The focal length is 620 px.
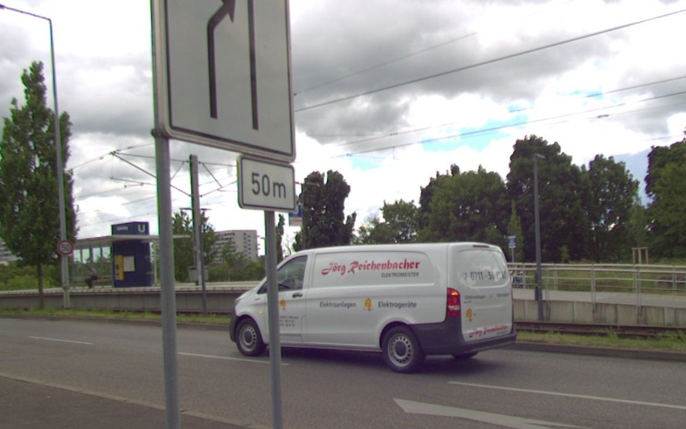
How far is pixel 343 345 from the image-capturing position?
956cm

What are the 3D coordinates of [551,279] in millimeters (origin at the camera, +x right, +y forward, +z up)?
(3063, 8860, -927)

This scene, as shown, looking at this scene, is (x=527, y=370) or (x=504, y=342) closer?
(x=504, y=342)

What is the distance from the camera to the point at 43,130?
28.7m

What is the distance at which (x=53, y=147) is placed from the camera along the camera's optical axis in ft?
89.6

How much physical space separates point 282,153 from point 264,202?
395 millimetres

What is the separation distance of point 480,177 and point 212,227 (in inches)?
916

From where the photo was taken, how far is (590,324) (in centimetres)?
1644

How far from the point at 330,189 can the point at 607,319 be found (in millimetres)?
43562

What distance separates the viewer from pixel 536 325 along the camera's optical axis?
27.3 ft

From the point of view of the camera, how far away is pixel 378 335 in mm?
9017

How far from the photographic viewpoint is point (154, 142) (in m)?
3.49

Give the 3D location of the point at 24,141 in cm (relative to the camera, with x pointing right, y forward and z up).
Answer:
(-1306, 2682, 286)

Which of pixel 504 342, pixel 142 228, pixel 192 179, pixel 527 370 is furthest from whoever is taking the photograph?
pixel 142 228

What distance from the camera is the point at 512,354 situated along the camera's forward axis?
775 cm

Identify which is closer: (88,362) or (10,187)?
(88,362)

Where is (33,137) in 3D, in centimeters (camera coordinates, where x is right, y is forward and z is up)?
(-1293, 2735, 306)

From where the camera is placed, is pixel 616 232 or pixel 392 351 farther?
pixel 616 232

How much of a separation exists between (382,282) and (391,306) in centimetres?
40

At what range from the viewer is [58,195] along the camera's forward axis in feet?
88.4

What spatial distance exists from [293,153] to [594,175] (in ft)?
146

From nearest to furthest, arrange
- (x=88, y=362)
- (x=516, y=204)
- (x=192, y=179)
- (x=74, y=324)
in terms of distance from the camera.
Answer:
(x=88, y=362)
(x=74, y=324)
(x=192, y=179)
(x=516, y=204)

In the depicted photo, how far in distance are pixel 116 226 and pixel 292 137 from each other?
34133 mm
